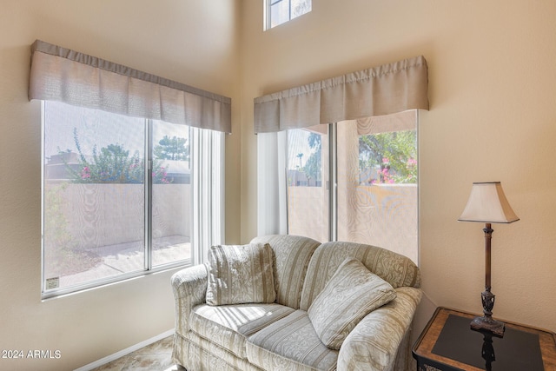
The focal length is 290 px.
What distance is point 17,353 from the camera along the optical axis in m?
1.79

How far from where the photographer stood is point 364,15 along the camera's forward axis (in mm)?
2295

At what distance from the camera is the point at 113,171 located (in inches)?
89.7

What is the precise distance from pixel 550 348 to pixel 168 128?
2.92m

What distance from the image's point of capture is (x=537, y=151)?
1.66 m

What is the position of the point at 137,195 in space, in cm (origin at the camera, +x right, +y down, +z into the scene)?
(-118, 9, 243)

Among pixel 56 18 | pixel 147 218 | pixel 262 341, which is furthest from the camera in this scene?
pixel 147 218

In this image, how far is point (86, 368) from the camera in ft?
6.74

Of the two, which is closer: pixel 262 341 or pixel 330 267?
pixel 262 341

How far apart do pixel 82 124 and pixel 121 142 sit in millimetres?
291

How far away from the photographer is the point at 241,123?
3170 mm

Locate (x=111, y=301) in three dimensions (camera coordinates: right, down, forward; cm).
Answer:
(-126, 88, 219)

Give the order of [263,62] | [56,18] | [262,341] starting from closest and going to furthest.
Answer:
[262,341]
[56,18]
[263,62]

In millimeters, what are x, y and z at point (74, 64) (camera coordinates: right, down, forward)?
(-1370, -812, 1942)

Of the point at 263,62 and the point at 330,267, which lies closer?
the point at 330,267

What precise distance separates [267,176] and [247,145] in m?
0.46

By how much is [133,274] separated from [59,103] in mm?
1394

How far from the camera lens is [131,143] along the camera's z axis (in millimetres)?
2383

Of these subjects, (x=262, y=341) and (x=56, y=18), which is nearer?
(x=262, y=341)

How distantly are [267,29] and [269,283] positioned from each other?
98.7 inches

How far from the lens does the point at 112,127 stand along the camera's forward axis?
2.26 metres

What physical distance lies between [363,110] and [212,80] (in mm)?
1553

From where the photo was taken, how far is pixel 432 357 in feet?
4.39
